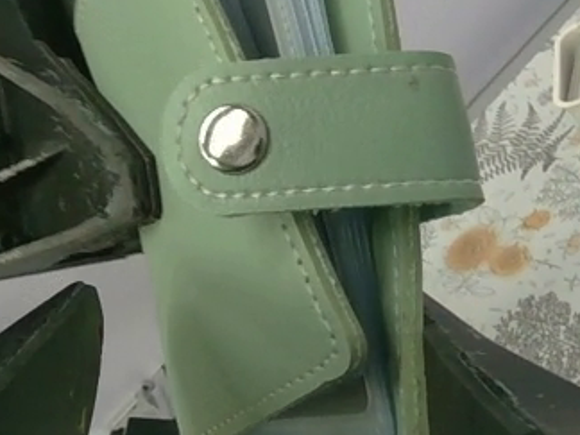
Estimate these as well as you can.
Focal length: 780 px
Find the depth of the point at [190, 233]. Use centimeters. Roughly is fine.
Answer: 15 centimeters
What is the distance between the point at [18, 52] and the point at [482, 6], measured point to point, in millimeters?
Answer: 704 millimeters
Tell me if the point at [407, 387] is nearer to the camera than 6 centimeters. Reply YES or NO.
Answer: NO
